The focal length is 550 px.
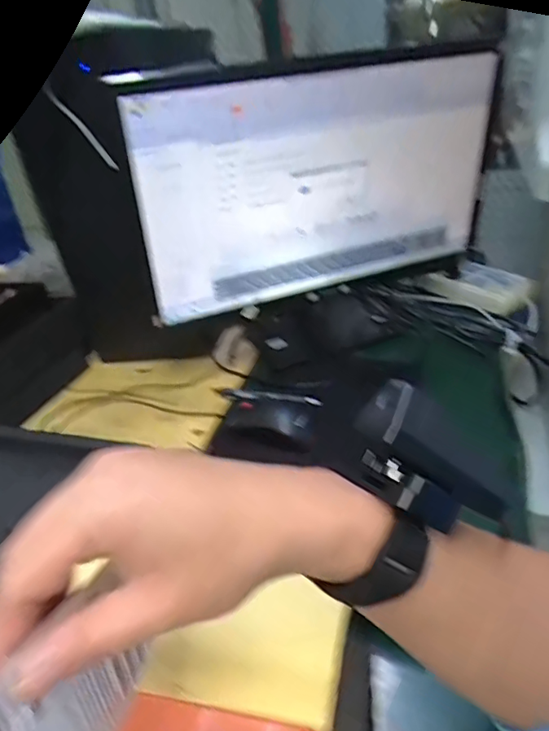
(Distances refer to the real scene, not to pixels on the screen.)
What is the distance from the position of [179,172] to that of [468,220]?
52.7cm

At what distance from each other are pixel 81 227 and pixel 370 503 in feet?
1.948

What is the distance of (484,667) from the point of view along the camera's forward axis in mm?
271

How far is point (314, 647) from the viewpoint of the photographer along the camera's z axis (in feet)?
0.984

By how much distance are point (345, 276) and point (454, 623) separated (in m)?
0.609

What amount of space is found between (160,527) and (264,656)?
0.497 ft

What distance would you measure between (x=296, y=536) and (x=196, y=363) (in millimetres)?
596

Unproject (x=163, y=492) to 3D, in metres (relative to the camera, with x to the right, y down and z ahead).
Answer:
(-0.041, 0.047, 0.202)

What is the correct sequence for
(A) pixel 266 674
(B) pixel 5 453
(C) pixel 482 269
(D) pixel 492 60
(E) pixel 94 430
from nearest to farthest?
1. (A) pixel 266 674
2. (B) pixel 5 453
3. (E) pixel 94 430
4. (D) pixel 492 60
5. (C) pixel 482 269

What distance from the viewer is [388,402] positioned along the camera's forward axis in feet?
0.799

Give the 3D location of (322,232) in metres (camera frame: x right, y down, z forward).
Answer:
(0.068, -0.190, 0.785)

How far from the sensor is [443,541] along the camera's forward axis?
238mm

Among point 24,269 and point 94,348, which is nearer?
point 94,348

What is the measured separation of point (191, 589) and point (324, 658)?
137 millimetres

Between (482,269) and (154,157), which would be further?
(482,269)

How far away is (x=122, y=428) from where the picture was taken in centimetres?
67.5

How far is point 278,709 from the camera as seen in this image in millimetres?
292

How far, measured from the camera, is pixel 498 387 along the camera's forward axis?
2.264 feet

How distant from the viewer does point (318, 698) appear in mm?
289

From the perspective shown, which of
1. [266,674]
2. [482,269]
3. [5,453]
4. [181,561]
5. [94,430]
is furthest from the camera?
[482,269]

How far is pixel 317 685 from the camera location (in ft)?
0.960

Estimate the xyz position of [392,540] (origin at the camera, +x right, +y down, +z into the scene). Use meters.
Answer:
(0.049, 0.074, 0.232)

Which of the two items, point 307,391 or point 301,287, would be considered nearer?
point 307,391
